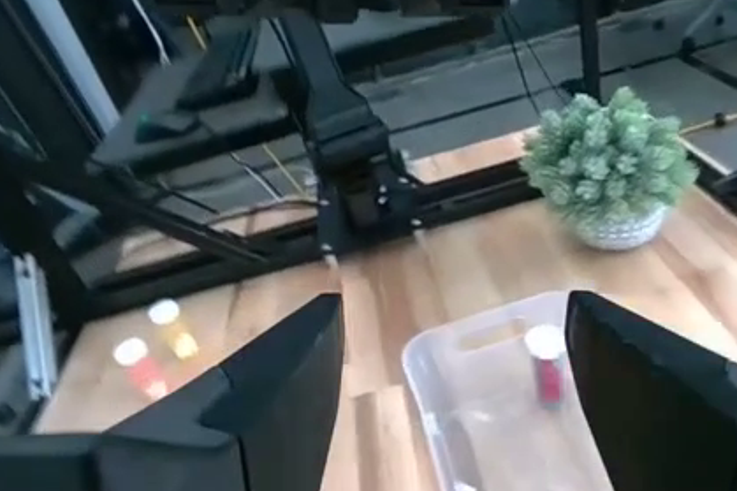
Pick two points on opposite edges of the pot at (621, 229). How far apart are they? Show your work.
Actual size ≈ 7.3 cm
Opposite edges: (584, 241), (661, 224)
Apparent size = √((661 − 584)² + (241 − 224)²) = 79 px
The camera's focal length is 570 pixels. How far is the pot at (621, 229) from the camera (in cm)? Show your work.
Depth = focal length × actual size ÷ apparent size = 570 × 7.3 ÷ 79 = 52.7 cm
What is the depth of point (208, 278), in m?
0.67
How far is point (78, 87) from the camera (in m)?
3.07
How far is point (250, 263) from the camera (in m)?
0.66
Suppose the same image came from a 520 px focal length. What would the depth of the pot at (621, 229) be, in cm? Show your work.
Depth = focal length × actual size ÷ apparent size = 520 × 7.3 ÷ 79 = 48.1 cm
